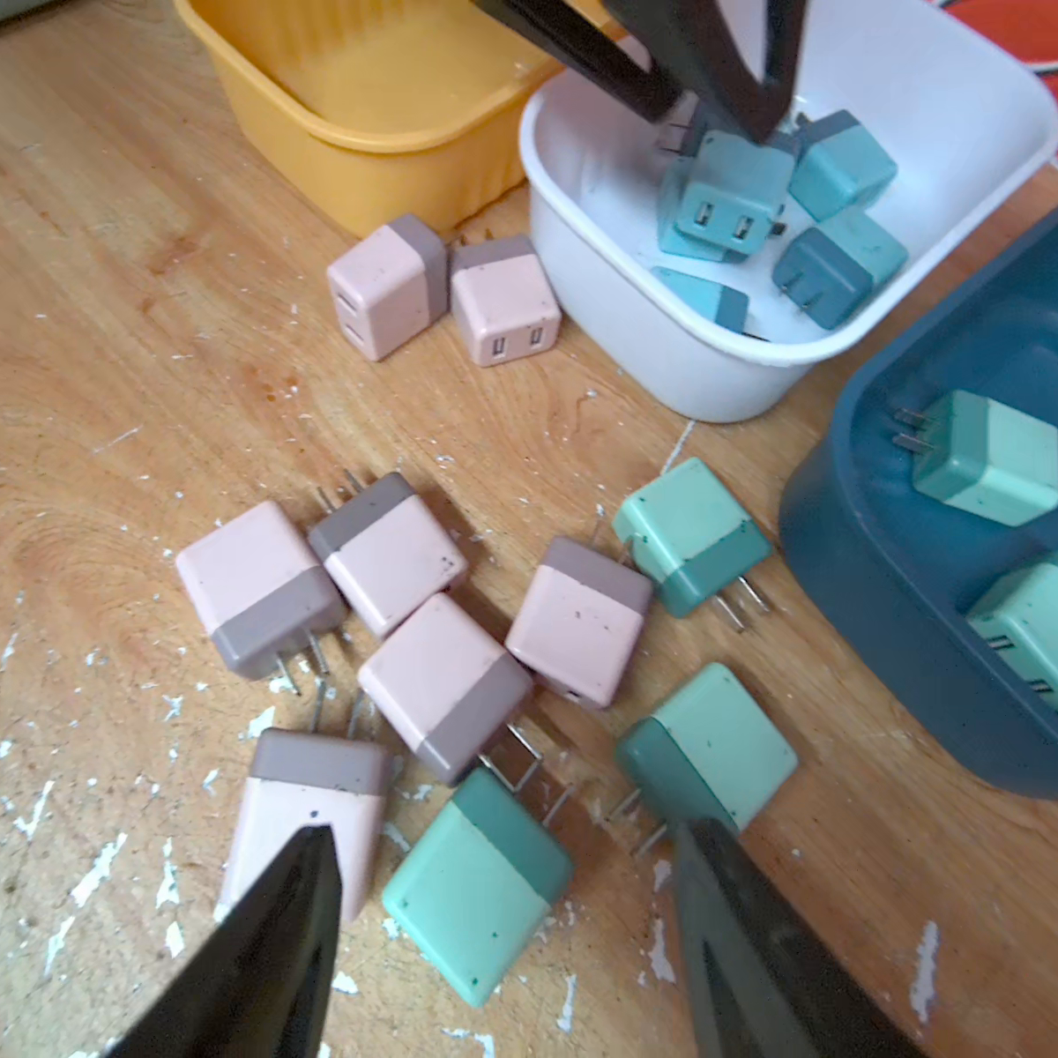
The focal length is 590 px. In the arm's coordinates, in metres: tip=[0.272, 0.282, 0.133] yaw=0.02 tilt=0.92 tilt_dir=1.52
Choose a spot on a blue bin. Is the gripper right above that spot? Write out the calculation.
Blue bin: at (870, 566)
Going straight down, the gripper lands at: (481, 839)
Gap right in the picture ≈ 0.121 m
Gap up in the picture ≈ 0.074 m
Picture right, in the arm's axes = (cos(yaw), sin(yaw)) = (cos(0.02), sin(0.02)) = (1.000, 0.020)
Picture up, in the arm's axes = (-sin(yaw), cos(yaw)) = (-0.020, 1.000)
Move = gap right · picture right + gap up · picture up = 0.121 · (1.000, 0.020) + 0.074 · (-0.020, 1.000) = (0.120, 0.076) m
Goal = tip + move = (0.272, 0.282) + (0.120, 0.076) = (0.392, 0.358) m
Distance to move = √(0.120² + 0.076²) = 0.142 m
Lined up (within 0.02 m)? 0.142 ≥ 0.02, so no
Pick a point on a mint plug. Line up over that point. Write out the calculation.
Mint plug: at (473, 883)
Going straight down, the gripper lands at: (481, 839)
Gap right in the picture ≈ -0.001 m
Gap up in the picture ≈ -0.011 m
Picture right, in the arm's axes = (cos(yaw), sin(yaw)) = (cos(0.02), sin(0.02)) = (1.000, 0.020)
Picture up, in the arm's axes = (-sin(yaw), cos(yaw)) = (-0.020, 1.000)
Move = gap right · picture right + gap up · picture up = -0.001 · (1.000, 0.020) + (-0.011) · (-0.020, 1.000) = (-0.001, -0.011) m
Goal = tip + move = (0.272, 0.282) + (-0.001, -0.011) = (0.271, 0.271) m
Distance to move = √((-0.001)² + (-0.011)²) = 0.011 m
Lined up before the move (within 0.02 m)? 0.011 < 0.02, so yes
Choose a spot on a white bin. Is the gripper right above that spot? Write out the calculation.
White bin: at (641, 301)
Going straight down, the gripper lands at: (481, 839)
Gap right in the picture ≈ 0.056 m
Gap up in the picture ≈ 0.172 m
Picture right, in the arm's axes = (cos(yaw), sin(yaw)) = (cos(0.02), sin(0.02)) = (1.000, 0.020)
Picture up, in the arm's axes = (-sin(yaw), cos(yaw)) = (-0.020, 1.000)
Move = gap right · picture right + gap up · picture up = 0.056 · (1.000, 0.020) + 0.172 · (-0.020, 1.000) = (0.053, 0.173) m
Goal = tip + move = (0.272, 0.282) + (0.053, 0.173) = (0.325, 0.455) m
Distance to move = √(0.053² + 0.173²) = 0.181 m
Lined up (within 0.02 m)? 0.181 ≥ 0.02, so no
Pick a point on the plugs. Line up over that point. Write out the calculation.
Plugs: at (438, 681)
Going straight down, the gripper lands at: (481, 839)
Gap right in the picture ≈ -0.014 m
Gap up in the picture ≈ 0.042 m
Picture right, in the arm's axes = (cos(yaw), sin(yaw)) = (cos(0.02), sin(0.02)) = (1.000, 0.020)
Picture up, in the arm's axes = (-sin(yaw), cos(yaw)) = (-0.020, 1.000)
Move = gap right · picture right + gap up · picture up = -0.014 · (1.000, 0.020) + 0.042 · (-0.020, 1.000) = (-0.015, 0.042) m
Goal = tip + move = (0.272, 0.282) + (-0.015, 0.042) = (0.257, 0.324) m
Distance to move = √((-0.015)² + 0.042²) = 0.045 m
Lined up before the move (within 0.02 m)? 0.045 ≥ 0.02, so no
